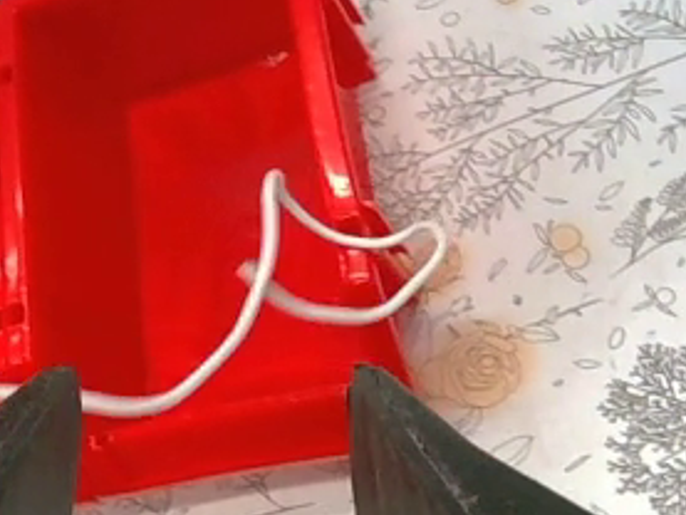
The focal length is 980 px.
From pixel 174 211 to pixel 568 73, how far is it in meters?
0.156

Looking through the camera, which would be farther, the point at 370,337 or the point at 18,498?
the point at 370,337

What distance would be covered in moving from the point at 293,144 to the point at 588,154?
10.7 centimetres

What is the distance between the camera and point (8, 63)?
13.07 inches

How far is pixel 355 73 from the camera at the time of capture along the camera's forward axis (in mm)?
360

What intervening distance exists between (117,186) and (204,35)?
0.223 ft

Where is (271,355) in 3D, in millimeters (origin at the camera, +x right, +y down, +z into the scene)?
(-27, 36, 356)

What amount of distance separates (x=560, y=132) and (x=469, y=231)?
4.6cm

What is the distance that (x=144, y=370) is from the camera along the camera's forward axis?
0.366 m

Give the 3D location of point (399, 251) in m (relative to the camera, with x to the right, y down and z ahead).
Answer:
(0.017, -0.002, 0.316)

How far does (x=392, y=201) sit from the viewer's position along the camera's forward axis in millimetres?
362

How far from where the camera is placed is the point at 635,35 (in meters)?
0.351

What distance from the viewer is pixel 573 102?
35.1 centimetres

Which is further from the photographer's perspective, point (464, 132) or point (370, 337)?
point (464, 132)

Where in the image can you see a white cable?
(134,402)

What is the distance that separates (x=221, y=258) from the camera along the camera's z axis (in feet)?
1.221

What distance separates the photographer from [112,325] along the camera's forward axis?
351mm

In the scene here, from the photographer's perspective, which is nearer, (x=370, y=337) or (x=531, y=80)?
(x=370, y=337)
